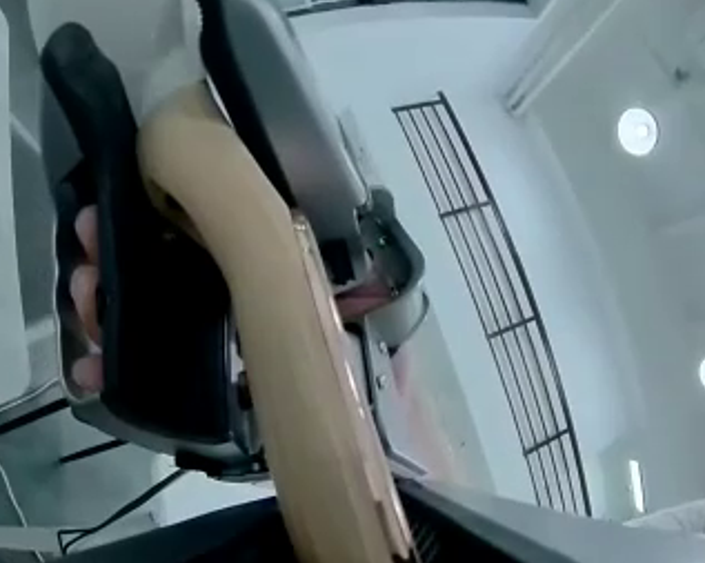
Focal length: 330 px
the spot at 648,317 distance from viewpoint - 3.4m
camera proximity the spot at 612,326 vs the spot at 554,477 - the spot at 554,477
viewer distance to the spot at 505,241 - 3.8m
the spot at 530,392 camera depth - 3.5m
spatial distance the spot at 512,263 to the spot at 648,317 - 2.0m
